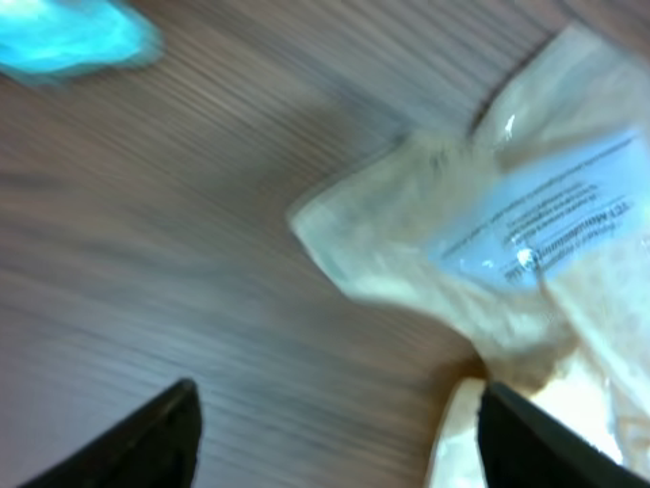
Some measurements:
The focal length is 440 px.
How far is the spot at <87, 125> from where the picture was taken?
roughly 6.8 inches

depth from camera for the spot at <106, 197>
roughly 7.0 inches

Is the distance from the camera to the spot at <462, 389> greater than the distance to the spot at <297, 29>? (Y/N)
Y

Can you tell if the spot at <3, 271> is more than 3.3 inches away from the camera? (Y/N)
Y

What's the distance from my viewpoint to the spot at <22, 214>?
roughly 7.1 inches

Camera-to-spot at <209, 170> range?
roughly 7.0 inches

